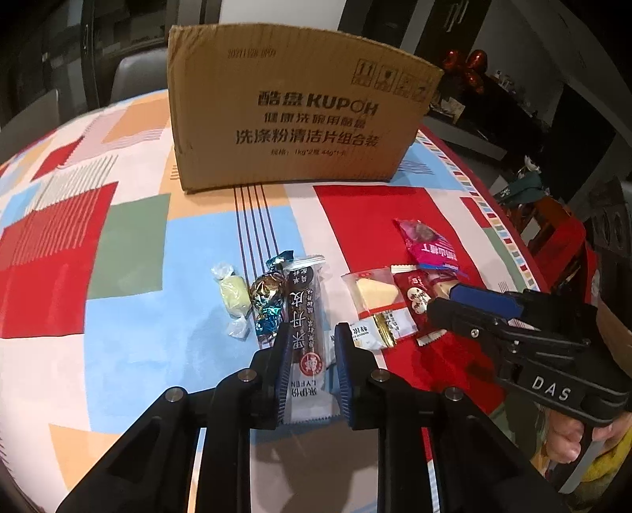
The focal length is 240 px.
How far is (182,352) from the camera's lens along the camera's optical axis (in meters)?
0.131

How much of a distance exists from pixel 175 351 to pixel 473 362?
232 mm

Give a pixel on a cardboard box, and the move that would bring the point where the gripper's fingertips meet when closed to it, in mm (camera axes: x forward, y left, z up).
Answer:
[292,111], offset (31, 16, 158)

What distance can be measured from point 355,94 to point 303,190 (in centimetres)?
10.7

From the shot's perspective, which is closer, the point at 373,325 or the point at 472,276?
the point at 373,325

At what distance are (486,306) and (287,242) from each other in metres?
0.160

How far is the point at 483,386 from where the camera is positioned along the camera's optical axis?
156 mm

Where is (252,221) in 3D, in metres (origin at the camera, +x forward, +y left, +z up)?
(0.197, 0.051, 0.039)

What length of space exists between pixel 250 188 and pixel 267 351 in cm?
17.1

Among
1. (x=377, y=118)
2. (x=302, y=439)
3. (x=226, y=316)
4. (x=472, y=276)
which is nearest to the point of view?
(x=302, y=439)

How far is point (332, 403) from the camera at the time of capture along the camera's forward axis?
12.1 centimetres

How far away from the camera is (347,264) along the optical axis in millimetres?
194

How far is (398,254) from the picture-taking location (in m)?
0.211

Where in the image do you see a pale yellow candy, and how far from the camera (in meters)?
(234,299), 0.149 meters

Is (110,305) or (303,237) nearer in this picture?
(110,305)

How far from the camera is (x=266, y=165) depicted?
20.3 centimetres

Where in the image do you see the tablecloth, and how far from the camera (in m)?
(130,253), 0.157 m

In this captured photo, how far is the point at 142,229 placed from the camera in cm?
17.1

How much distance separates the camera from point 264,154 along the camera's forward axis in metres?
0.191

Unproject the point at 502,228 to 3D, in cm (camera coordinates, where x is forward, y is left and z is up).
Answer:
(29.6, -30.0, 6.4)

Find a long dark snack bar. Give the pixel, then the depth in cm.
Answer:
(306, 328), 14.1 cm
